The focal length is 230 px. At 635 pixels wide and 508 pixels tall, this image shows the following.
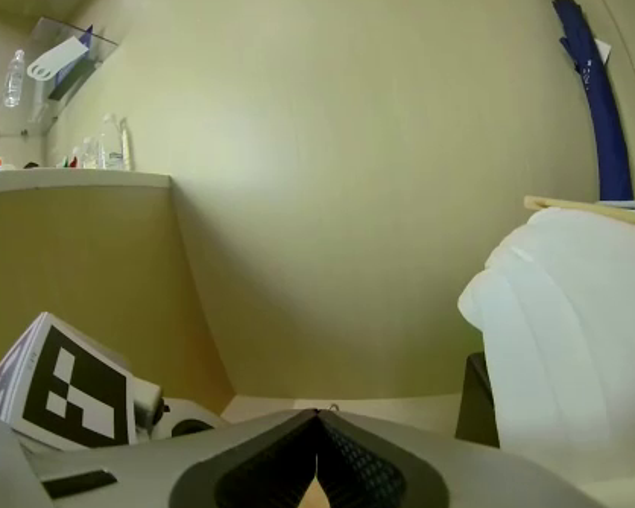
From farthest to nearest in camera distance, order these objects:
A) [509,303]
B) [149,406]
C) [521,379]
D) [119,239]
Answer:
[119,239] → [509,303] → [521,379] → [149,406]

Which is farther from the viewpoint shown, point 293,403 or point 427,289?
point 293,403

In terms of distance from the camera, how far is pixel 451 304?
1.182ft

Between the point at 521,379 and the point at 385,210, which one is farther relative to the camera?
the point at 385,210

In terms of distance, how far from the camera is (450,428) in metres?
0.304

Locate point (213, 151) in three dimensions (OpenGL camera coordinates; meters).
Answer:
(-0.198, 0.202, -0.415)

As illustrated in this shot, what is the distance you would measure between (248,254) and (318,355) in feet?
0.808

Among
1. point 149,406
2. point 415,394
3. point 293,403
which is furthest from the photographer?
point 293,403

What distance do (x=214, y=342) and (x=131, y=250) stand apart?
0.285 metres

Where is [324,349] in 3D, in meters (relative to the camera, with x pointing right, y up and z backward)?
(0.014, -0.190, -0.434)

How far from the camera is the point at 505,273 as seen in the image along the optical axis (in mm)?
178

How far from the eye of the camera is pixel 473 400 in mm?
206

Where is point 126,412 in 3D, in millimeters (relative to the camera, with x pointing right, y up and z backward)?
(-98, -76, -78)

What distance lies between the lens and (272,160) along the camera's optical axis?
1.290 ft

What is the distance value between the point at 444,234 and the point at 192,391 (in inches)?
22.86

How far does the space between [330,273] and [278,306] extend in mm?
127

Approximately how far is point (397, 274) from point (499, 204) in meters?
0.207

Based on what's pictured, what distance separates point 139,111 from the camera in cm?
44.0

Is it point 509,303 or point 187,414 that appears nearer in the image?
point 187,414

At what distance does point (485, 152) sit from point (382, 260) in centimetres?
24.6

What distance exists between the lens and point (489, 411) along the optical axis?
163 millimetres

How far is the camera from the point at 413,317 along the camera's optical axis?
381mm

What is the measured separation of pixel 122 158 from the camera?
0.448 metres
